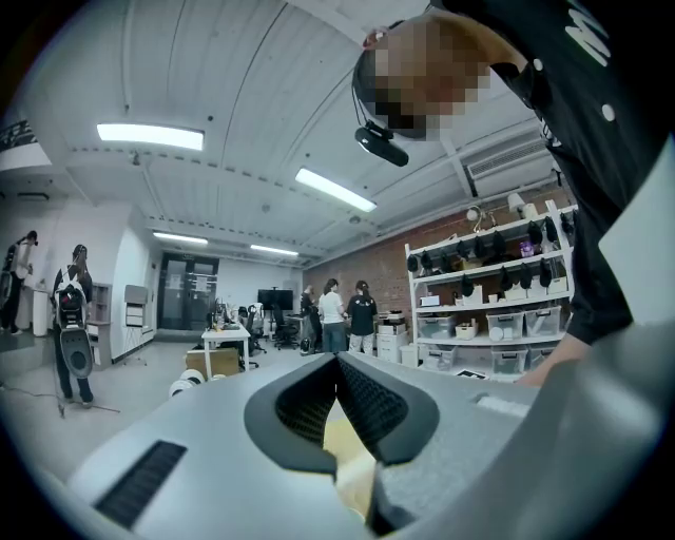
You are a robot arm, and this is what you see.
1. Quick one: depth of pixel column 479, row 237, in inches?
Pixel column 479, row 237 sits about 60.8 inches away.
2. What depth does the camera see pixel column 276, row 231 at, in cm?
Roughly 378.0 centimetres.
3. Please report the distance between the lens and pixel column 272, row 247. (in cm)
Looks like 402.9 centimetres.
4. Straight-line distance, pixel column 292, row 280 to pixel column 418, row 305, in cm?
I'd say 434.9 centimetres.
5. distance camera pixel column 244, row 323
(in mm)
Around 3624 millimetres.
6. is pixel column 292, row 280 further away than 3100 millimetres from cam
yes
